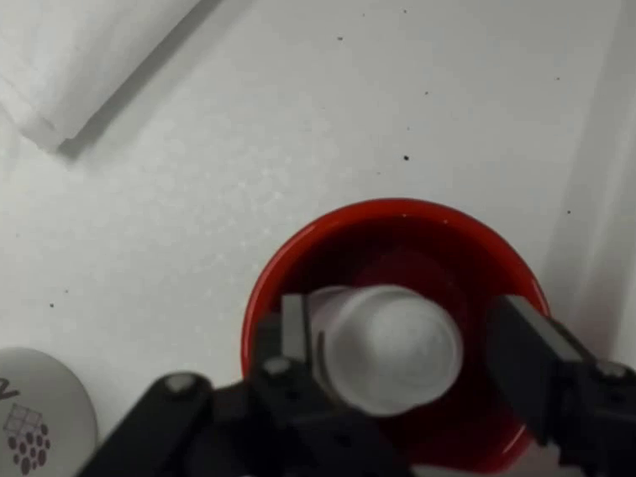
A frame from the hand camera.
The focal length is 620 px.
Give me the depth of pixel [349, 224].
about 197 millimeters
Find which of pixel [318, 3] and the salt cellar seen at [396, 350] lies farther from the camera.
pixel [318, 3]
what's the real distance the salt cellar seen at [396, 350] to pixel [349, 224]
about 49 millimeters
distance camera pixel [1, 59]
about 257 millimeters
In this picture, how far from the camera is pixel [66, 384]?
about 261 millimeters
